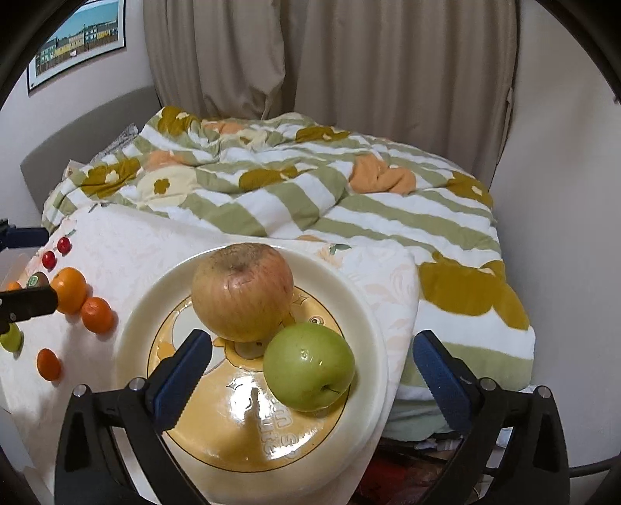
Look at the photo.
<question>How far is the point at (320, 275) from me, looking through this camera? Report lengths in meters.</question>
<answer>The z-distance from the camera to the point at (320, 275) is 0.189 meters.</answer>
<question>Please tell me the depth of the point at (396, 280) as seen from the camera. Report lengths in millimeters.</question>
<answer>The point at (396, 280) appears at a camera distance of 208 millimeters.</answer>
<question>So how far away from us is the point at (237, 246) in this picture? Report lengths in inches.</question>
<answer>The camera sees the point at (237, 246) at a depth of 6.4 inches.</answer>
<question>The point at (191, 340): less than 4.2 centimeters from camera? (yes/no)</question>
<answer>no</answer>
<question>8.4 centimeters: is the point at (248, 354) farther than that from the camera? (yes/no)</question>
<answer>yes</answer>
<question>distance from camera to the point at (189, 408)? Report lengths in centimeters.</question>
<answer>The depth of the point at (189, 408) is 13.5 centimeters.</answer>
